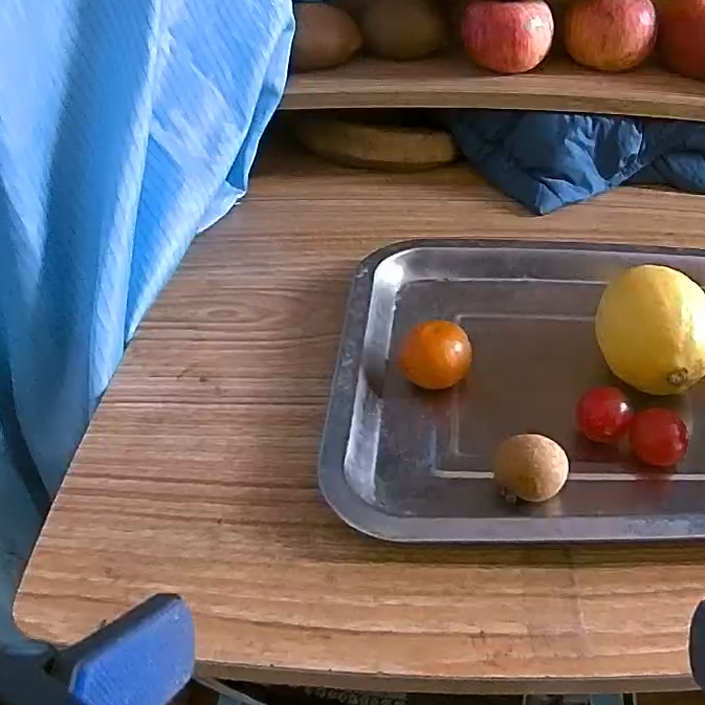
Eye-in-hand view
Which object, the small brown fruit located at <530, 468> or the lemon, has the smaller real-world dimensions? small brown fruit
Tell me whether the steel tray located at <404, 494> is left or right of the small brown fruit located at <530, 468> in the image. left
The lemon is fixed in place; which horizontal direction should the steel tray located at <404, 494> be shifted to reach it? right
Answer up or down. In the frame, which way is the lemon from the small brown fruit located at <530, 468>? up
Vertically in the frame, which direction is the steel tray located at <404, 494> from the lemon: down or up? down
